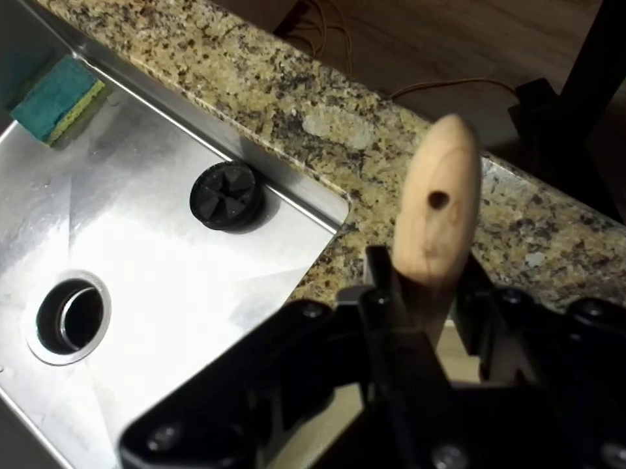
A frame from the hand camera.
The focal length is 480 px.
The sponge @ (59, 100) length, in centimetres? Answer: I'd say 11.0 cm.
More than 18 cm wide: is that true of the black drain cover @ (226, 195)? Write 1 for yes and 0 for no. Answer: 0
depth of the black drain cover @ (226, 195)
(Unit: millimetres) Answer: About 545 mm.
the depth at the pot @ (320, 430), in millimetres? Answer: Roughly 306 mm.
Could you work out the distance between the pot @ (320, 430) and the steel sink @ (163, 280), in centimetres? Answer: About 33.1 cm apart.
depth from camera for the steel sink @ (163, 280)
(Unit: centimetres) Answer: Estimated at 56.4 cm.
